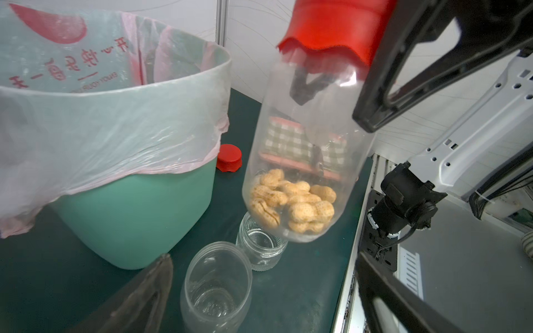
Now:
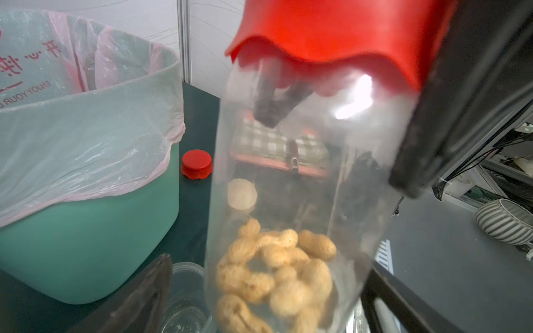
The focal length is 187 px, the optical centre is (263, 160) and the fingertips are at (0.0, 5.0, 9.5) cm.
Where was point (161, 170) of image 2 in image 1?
[213, 155]
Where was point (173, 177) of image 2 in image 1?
[213, 166]
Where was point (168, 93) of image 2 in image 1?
[221, 87]
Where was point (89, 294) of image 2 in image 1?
[133, 261]
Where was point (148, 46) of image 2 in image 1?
[202, 44]
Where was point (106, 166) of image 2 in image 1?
[171, 147]
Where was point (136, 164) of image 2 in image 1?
[192, 148]
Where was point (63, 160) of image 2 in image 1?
[143, 137]
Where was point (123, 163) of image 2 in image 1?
[183, 146]
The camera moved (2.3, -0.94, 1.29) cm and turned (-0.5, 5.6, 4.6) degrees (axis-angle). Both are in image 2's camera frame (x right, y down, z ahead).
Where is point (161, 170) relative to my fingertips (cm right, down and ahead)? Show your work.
Match in image 1: (213, 155)
Lens distortion: small
Without the rotation = (213, 155) rotated by (0.5, -5.6, -4.6) degrees = (193, 158)
Disparity in x = 193 - 161 = 32 px
Pixels from centre = 193 - 263 = -70 px
Depth = (focal length * move right - pixels from centre * move ahead) / disparity = (187 * 2.3 - (-70) * 1.29) / 32 = (430.1 - (-90.3)) / 32 = 520.4 / 32 = 16.3 cm
Right of the camera = (x - centre x) * depth / focal length = (161 - 263) * 16.3 / 187 = -8.9 cm
Down from the camera = (y - centre y) * depth / focal length = (170 - 160) * 16.3 / 187 = 0.9 cm
Offset = (right, down, depth) - fingertips = (-8.9, 0.9, 16.3) - (0.0, 5.0, 9.5) = (-8.9, -4.1, 6.8) cm
Would the fingertips close on that exact spot? no
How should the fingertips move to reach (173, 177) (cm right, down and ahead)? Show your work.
Match in image 1: (213, 166)
Lens distortion: small
Without the rotation = (213, 166) rotated by (0.5, -5.6, -4.6) degrees = (193, 169)
Disparity in x = 193 - 173 = 20 px
Pixels from centre = 193 - 263 = -70 px
Depth = (focal length * move right - pixels from centre * move ahead) / disparity = (187 * 2.3 - (-70) * 1.29) / 20 = (430.1 - (-90.3)) / 20 = 520.4 / 20 = 26.0 cm
Right of the camera ~ -12.4 cm
Down from the camera ~ 2.1 cm
Offset = (right, down, depth) - fingertips = (-12.4, 2.1, 26.0) - (0.0, 5.0, 9.5) = (-12.4, -2.9, 16.5) cm
Would the fingertips close on that exact spot? no
